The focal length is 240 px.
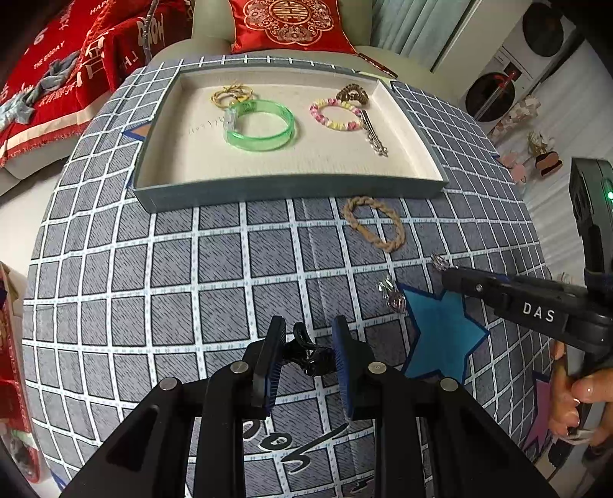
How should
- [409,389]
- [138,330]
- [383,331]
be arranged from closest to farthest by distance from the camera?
[409,389], [138,330], [383,331]

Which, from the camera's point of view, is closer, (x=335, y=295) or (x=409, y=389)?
(x=409, y=389)

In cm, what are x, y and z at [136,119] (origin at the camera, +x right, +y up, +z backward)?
(-22.0, 18.1, -19.8)

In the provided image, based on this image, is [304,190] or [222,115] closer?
[304,190]

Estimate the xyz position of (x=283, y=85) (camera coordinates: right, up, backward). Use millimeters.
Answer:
(-36, 244, -259)

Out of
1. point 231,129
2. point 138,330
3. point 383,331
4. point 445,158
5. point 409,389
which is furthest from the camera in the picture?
point 445,158

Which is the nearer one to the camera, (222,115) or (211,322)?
(211,322)

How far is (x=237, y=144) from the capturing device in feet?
0.647

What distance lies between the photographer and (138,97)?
215 mm

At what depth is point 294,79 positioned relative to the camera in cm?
25.7

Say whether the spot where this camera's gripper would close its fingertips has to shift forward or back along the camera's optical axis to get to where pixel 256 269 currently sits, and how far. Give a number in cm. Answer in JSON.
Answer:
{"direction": "forward", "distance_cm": 4.0}

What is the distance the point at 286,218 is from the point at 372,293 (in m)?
0.092

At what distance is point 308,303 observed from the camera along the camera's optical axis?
170 millimetres

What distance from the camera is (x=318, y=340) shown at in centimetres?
16.2

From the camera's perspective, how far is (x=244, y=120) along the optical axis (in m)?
0.216

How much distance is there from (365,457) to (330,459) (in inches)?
1.18

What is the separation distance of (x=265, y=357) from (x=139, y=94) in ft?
1.311

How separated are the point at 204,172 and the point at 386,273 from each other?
0.182 m

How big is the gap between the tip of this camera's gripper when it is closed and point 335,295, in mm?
51

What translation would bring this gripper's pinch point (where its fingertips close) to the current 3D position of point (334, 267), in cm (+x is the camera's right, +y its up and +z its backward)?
(2.0, 3.0, -5.3)

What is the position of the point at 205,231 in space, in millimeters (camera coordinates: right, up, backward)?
(-81, 23, -172)

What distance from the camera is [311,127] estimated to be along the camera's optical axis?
9.12 inches

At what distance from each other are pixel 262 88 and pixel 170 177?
0.182m

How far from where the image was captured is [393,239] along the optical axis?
0.206 m

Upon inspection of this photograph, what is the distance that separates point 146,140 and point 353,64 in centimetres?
67.7

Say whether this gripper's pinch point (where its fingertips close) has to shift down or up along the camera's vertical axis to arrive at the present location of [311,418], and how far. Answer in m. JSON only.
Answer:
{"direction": "down", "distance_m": 0.076}

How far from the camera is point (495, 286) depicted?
4.81 inches
